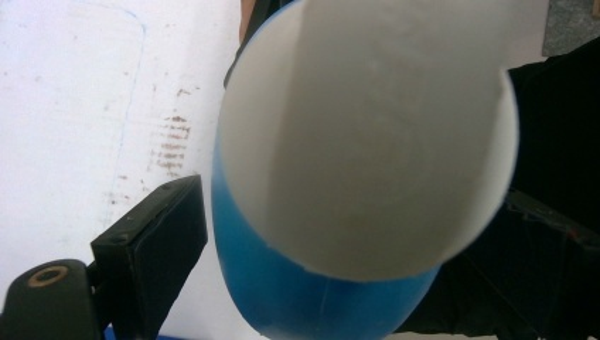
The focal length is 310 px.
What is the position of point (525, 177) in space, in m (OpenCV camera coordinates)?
(0.243, 0.008, 0.329)

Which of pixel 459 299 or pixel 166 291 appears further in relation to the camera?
pixel 459 299

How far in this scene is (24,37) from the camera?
1.209ft

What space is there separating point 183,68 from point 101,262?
35.5 centimetres

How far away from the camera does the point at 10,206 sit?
1.184 ft

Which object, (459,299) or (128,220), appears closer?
(128,220)

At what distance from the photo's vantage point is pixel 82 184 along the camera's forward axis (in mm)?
364

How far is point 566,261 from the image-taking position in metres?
0.06

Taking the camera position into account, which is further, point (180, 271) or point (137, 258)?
point (180, 271)

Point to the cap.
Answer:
(368, 135)

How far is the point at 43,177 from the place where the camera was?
36.3 cm

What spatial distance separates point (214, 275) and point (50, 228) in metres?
0.20

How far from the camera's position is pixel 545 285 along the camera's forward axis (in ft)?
0.21

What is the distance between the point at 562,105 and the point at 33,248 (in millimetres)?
604

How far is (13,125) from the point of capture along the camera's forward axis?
1.196 feet

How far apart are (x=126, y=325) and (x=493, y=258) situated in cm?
9.0

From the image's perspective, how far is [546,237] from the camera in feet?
0.21

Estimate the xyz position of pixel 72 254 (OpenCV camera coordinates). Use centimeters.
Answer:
(-26.9, 9.9, 36.0)
